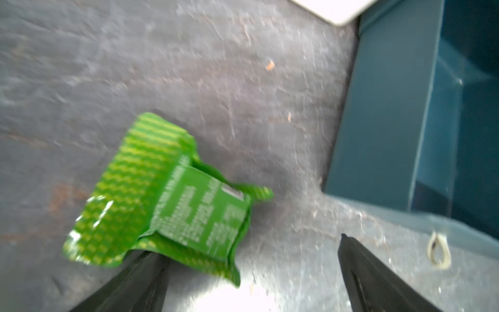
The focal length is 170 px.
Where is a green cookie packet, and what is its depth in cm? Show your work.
Location: (163, 205)
Endpoints: (99, 180), (235, 250)
Span in pixels = √((235 - 99)² + (250 - 180)²) = 153 px
Physical span ≈ 7.3 cm
Depth = focal length × physical span / span in pixels = 170 × 7.3 / 153 = 8.1 cm
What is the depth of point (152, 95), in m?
0.101
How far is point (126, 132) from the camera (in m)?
0.095
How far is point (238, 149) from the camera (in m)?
0.118
